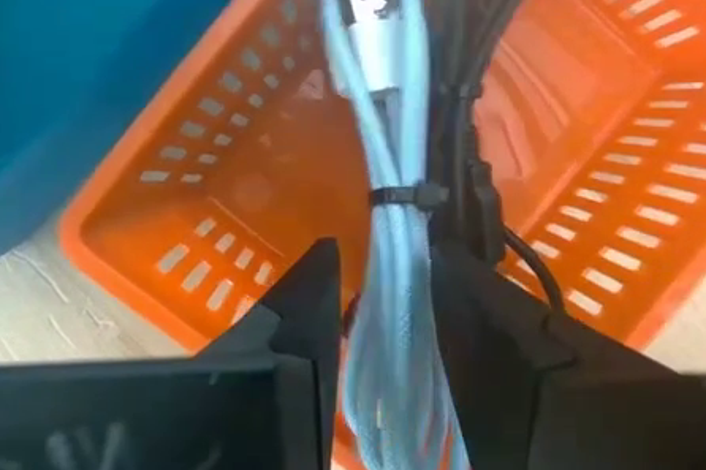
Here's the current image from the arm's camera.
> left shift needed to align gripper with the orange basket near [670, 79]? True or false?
false
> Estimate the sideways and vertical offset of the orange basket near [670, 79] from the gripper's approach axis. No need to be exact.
right by 9 centimetres, up by 3 centimetres
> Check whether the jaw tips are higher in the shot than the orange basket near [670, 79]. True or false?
false
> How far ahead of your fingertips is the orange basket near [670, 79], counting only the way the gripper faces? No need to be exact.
approx. 6 centimetres
